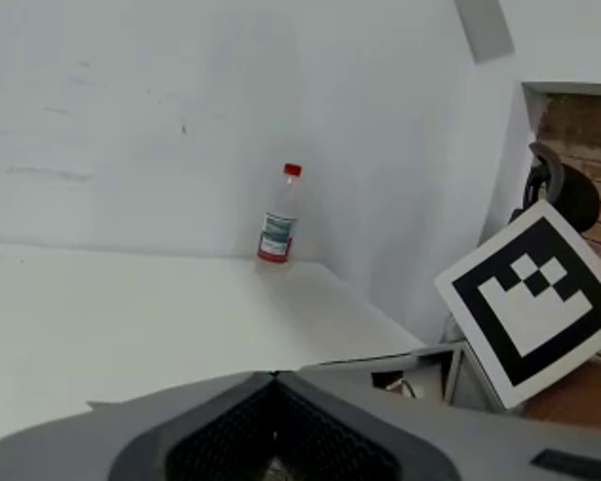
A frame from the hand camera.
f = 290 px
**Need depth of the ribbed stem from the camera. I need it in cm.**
No ribbed stem visible.

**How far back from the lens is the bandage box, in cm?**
Not in the image.

**Camera distance of the red cap, in cm?**
53.8

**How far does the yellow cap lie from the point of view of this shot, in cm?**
No yellow cap visible.

